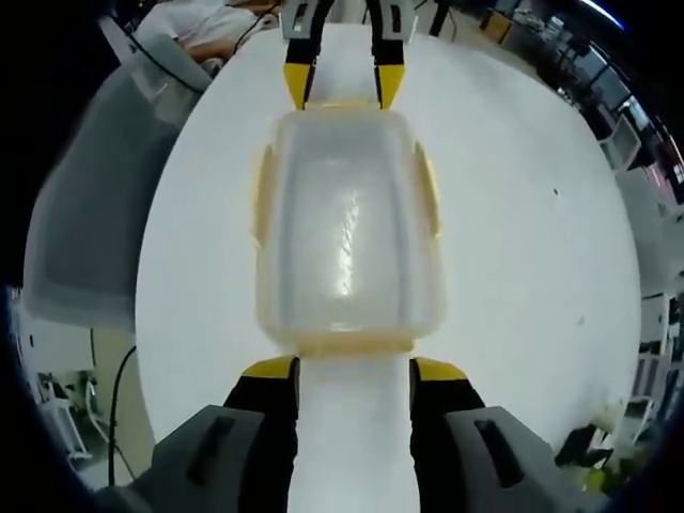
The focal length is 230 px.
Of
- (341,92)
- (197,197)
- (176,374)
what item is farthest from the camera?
(341,92)

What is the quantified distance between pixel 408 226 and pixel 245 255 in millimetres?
153

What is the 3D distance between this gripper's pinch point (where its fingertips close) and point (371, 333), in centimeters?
5.5

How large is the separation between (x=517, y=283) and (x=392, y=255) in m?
0.15

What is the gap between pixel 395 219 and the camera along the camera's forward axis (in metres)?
0.21

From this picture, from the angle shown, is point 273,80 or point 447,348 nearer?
point 447,348

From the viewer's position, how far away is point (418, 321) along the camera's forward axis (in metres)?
0.19

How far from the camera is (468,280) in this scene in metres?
0.20

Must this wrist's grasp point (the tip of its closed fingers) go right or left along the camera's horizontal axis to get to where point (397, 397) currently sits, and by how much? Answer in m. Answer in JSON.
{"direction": "right", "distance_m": 0.029}

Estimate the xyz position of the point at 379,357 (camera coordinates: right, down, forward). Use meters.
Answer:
(0.024, 0.082, 0.178)

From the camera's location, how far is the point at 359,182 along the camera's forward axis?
0.697ft

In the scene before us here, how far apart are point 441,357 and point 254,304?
0.17 meters

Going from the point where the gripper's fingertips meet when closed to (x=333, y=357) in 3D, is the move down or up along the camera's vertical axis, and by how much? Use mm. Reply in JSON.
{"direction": "down", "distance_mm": 26}

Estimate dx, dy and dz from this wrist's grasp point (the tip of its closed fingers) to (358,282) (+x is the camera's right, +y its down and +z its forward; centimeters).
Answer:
(-0.5, -3.6, 6.4)

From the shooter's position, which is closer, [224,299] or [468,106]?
[224,299]

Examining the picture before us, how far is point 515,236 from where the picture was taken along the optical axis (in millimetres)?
212

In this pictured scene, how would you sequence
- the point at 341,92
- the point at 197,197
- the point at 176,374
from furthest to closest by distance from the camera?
the point at 341,92
the point at 197,197
the point at 176,374

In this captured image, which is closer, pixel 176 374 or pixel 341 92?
pixel 176 374

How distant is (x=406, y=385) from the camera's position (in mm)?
174

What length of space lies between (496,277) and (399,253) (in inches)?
4.32

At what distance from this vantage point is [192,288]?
0.593 ft

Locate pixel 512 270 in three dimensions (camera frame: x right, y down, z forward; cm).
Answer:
(17.6, 1.2, 20.2)

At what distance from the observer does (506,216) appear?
0.711ft

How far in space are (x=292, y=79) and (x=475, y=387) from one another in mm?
320

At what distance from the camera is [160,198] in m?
0.20

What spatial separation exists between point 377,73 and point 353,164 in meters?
0.10

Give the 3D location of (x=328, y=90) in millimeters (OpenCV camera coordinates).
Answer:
(-31, -230, 243)
